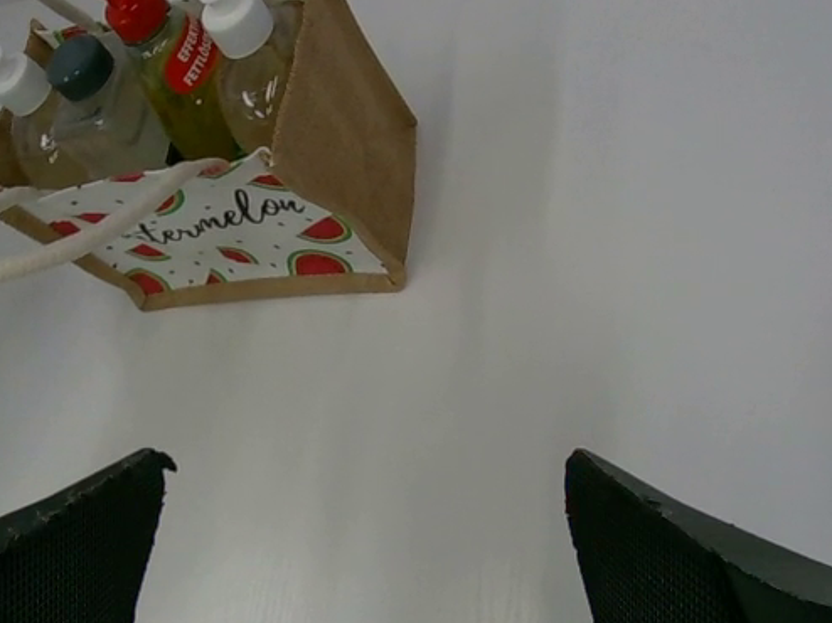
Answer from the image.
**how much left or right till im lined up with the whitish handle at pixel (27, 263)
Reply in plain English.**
It comes to 14 centimeters to the left.

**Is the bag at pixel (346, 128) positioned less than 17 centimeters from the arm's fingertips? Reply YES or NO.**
NO

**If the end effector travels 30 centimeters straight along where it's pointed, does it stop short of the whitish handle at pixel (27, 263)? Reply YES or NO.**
NO

